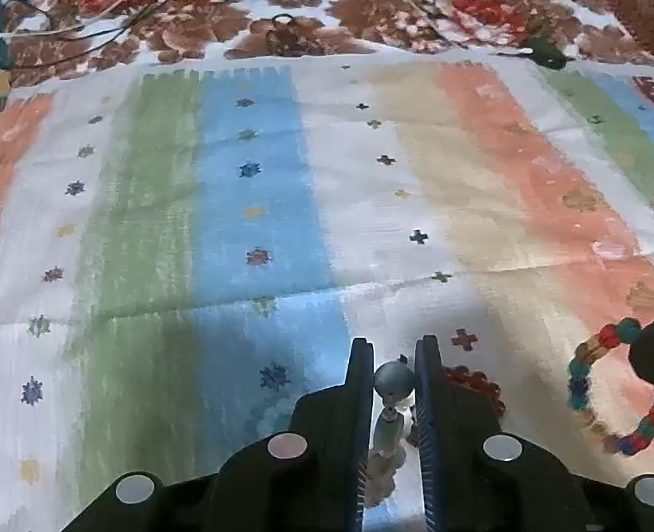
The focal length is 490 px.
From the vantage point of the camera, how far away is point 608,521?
59 millimetres

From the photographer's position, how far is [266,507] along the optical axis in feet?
0.22

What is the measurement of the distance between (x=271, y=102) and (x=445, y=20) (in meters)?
0.38

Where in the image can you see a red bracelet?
(477, 383)

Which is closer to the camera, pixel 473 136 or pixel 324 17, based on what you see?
pixel 473 136

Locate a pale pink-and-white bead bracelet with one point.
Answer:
(390, 383)

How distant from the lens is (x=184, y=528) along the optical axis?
0.221ft

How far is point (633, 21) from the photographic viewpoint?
0.79 m

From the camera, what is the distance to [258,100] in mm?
574

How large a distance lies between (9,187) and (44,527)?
36.6cm

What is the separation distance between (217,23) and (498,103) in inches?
18.09

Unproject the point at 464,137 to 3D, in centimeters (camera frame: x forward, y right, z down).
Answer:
(54.2, 15.8, -14.9)

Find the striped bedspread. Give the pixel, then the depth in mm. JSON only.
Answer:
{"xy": [303, 204], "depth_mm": 456}

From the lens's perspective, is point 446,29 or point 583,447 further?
point 446,29

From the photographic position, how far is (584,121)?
58.9cm

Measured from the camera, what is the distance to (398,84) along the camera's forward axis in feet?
2.03

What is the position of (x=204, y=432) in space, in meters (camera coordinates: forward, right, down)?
(0.308, -0.084, 0.111)

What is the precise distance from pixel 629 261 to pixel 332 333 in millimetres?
301

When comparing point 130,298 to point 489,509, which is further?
point 130,298

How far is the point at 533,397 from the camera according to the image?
0.33m
